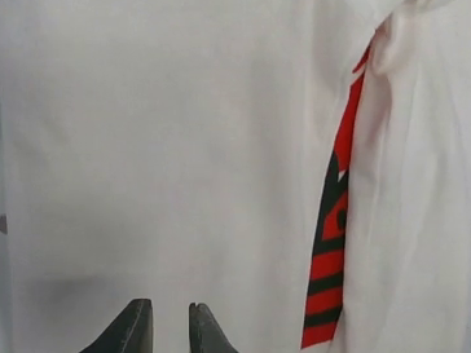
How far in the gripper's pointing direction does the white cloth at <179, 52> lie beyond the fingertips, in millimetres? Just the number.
82
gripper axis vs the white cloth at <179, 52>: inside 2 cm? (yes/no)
no
